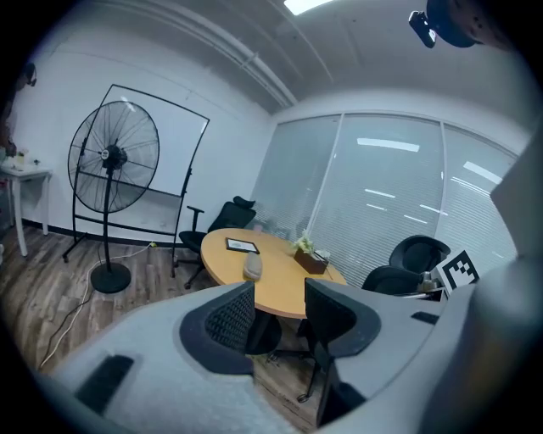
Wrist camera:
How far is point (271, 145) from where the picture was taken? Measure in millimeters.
1829
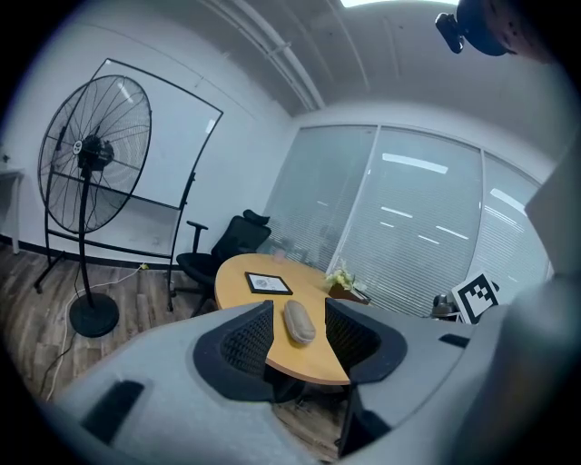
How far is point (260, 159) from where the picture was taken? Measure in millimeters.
1570
